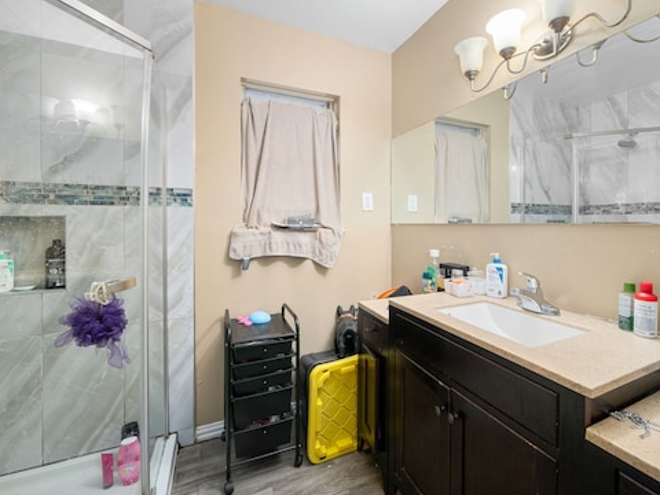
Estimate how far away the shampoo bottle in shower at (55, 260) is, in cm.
143.2
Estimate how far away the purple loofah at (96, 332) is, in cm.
127.0
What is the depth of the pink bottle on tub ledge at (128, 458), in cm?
131.7
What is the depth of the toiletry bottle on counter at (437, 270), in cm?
174.6
